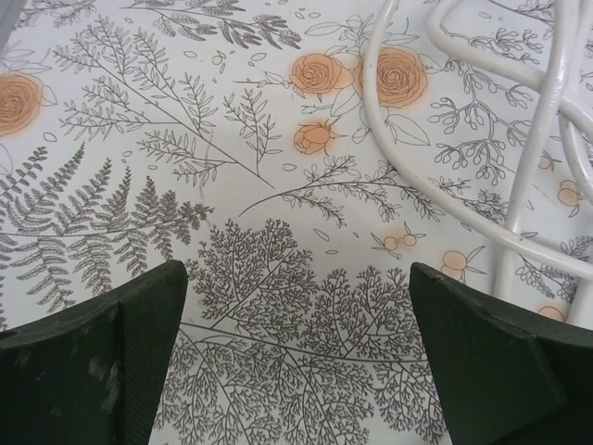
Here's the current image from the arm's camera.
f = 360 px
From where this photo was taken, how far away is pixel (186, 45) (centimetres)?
Around 21.1 centimetres
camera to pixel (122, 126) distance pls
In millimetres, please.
Around 199 millimetres
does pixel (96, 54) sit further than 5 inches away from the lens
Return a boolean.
True
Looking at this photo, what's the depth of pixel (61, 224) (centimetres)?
Around 18.5 centimetres
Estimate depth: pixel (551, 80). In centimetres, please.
Around 18.1 centimetres
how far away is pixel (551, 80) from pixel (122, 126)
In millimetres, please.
Around 226 millimetres
